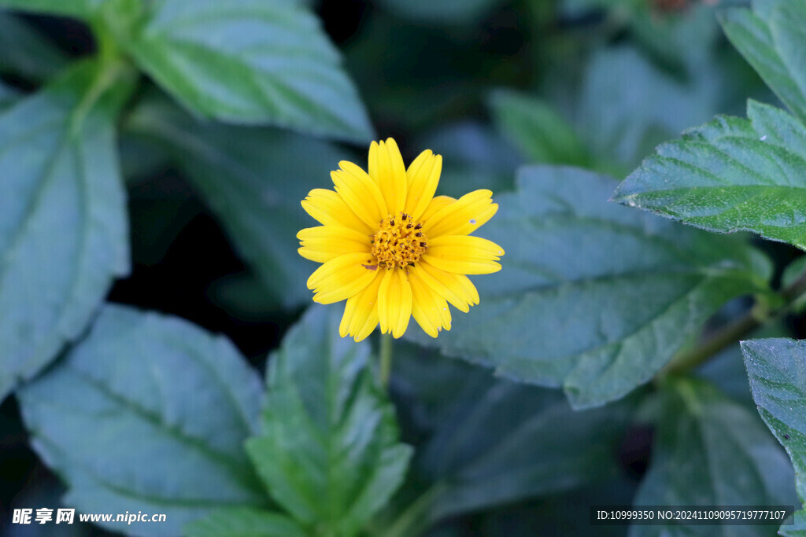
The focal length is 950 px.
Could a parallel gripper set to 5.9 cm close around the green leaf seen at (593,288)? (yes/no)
yes

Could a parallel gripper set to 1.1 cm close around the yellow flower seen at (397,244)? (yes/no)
no

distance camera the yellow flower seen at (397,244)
About 12.0 cm from the camera.

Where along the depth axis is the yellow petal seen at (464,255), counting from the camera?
Roughly 11.7 cm.

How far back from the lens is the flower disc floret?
I'd say 12.0 cm.

